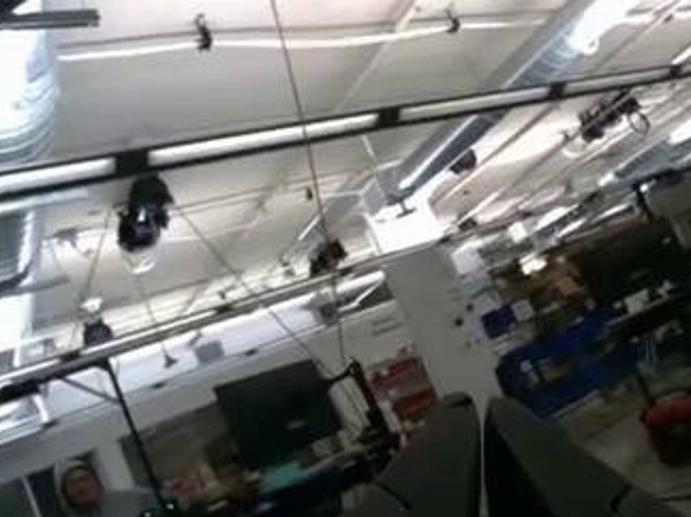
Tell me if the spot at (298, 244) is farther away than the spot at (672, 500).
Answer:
yes
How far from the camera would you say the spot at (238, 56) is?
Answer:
approximately 340 cm
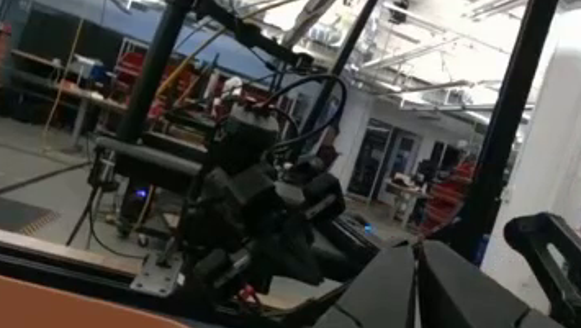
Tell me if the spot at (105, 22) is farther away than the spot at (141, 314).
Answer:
yes
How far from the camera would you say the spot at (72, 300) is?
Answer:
approximately 41 cm
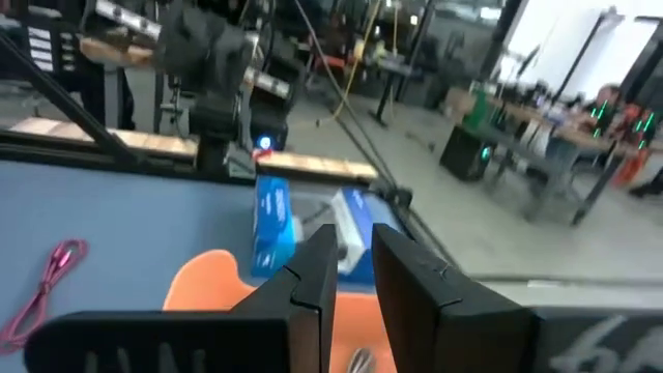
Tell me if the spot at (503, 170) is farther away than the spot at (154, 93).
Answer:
yes
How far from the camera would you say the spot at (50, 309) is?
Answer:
approximately 33 cm
